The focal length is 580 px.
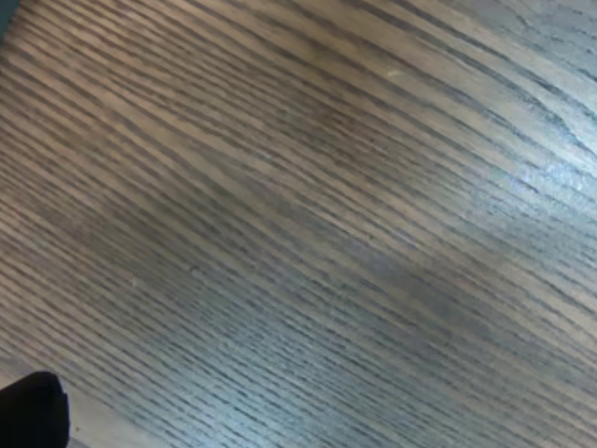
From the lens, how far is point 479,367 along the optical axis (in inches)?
6.68

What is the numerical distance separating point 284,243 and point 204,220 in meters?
0.026

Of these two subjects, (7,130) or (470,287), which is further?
(7,130)

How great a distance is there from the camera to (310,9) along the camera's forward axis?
0.164 metres

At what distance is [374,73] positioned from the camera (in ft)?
0.536

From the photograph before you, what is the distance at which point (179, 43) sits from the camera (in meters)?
0.174

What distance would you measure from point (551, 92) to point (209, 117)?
10.0 centimetres

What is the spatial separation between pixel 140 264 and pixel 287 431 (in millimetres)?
70

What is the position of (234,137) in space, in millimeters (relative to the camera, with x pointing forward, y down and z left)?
(175, -26, 19)

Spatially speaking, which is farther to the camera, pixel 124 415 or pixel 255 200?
pixel 124 415

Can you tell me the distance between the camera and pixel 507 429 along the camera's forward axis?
0.171 metres

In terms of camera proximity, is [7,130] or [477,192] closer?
[477,192]

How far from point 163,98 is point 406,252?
86mm

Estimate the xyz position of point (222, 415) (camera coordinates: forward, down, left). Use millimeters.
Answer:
(189, 61, 24)

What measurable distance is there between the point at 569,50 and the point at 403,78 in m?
0.047

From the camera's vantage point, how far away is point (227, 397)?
0.188 metres

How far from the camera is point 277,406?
0.185 meters

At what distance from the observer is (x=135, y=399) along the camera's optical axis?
7.66 inches

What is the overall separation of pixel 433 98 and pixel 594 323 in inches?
3.19

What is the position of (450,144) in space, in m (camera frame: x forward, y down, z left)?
(0.162, -0.023, -0.044)

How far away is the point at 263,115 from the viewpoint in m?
0.172
